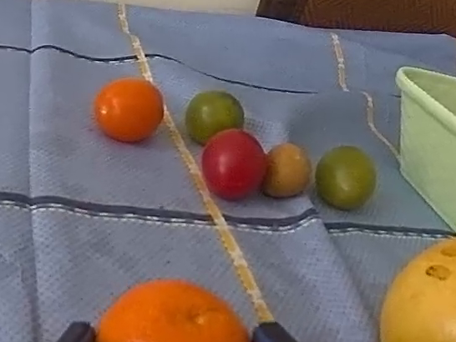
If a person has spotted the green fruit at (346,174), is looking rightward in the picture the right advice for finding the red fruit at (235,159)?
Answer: No
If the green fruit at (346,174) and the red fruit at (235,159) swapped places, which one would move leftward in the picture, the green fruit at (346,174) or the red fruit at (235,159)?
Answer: The green fruit
